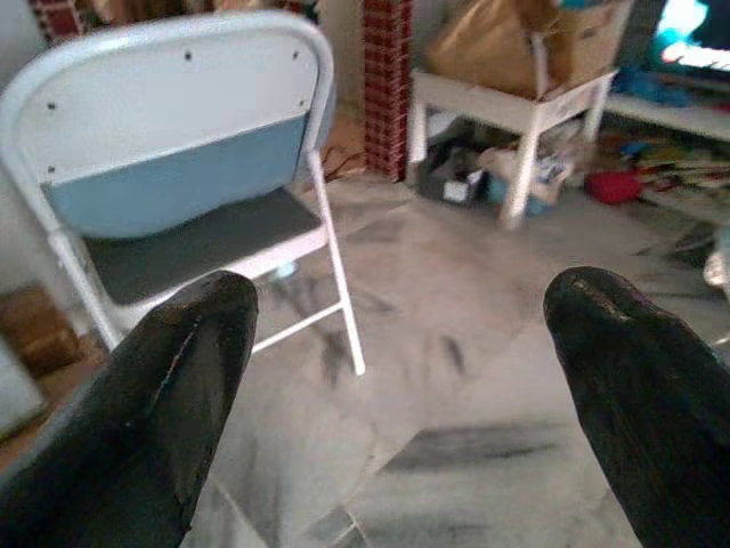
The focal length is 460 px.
[request] What distance separates the spot at pixel column 81, row 138 from the camera?
(A) 895 mm
(B) 535 mm
[reply] B
[request] Relative to the camera, is the spot at pixel column 468, row 26 nearer than the spot at pixel column 30, row 312?
(A) Yes
(B) No
[reply] B
[request] Along the viewing direction, how far away is the spot at pixel column 266, row 232?
(A) 383 mm
(B) 800 mm
(C) 1671 mm
[reply] B
